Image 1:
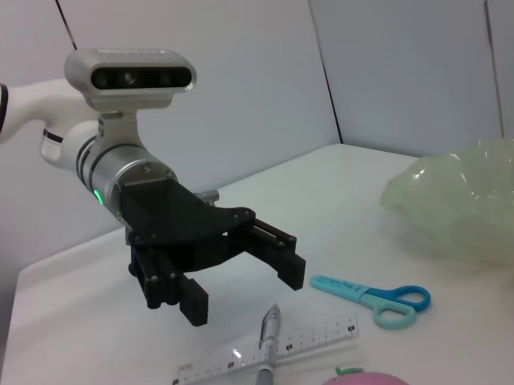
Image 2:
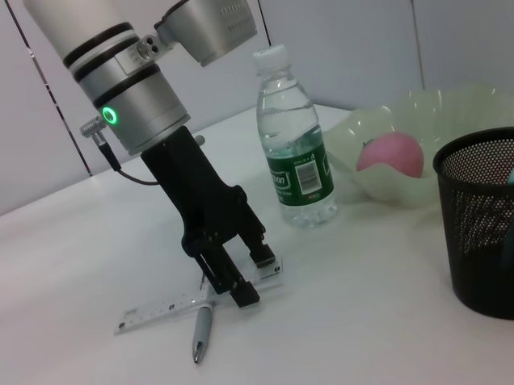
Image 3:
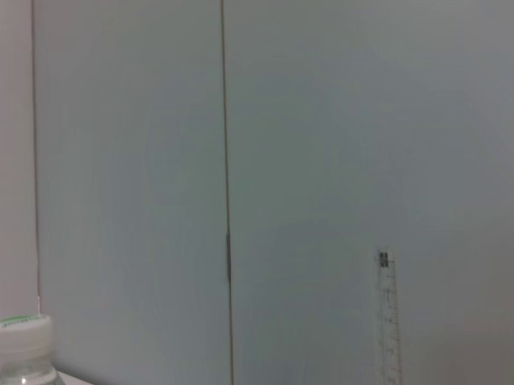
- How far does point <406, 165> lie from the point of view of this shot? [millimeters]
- roughly 365 millimetres
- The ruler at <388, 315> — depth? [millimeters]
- roughly 374 millimetres
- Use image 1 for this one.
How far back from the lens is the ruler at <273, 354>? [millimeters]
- roughly 387 millimetres
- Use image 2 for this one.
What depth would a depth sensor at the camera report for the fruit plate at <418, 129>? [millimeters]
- roughly 588 millimetres
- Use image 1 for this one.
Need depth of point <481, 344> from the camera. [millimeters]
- roughly 345 millimetres
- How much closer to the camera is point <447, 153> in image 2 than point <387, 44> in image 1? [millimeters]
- 379 millimetres
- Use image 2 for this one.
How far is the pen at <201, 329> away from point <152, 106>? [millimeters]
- roughly 179 millimetres
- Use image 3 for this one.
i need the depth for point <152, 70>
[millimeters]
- roughly 562 millimetres
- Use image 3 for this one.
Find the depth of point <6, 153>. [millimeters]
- roughly 714 millimetres
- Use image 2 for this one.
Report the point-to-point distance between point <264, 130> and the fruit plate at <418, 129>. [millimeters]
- roughly 229 millimetres
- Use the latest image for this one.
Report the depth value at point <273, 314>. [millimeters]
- roughly 448 millimetres
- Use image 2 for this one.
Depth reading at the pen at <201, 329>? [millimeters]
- roughly 392 millimetres
